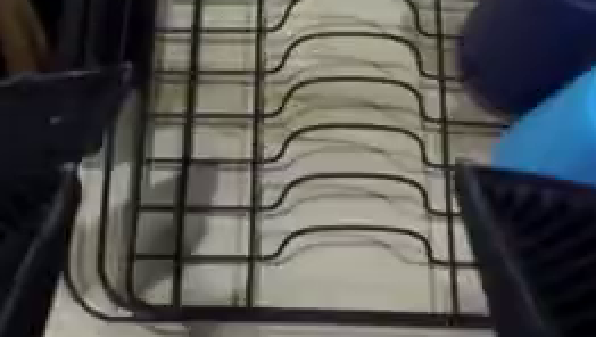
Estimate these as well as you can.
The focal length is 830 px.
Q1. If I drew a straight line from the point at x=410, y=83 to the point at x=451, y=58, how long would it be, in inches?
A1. About 1.2 in

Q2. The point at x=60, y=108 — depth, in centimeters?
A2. About 30.9 cm

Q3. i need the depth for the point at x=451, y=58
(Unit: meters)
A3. About 0.510 m

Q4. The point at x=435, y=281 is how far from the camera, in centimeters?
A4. About 47.0 cm

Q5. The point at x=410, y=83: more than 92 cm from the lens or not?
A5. Nope

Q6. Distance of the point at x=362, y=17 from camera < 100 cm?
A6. Yep

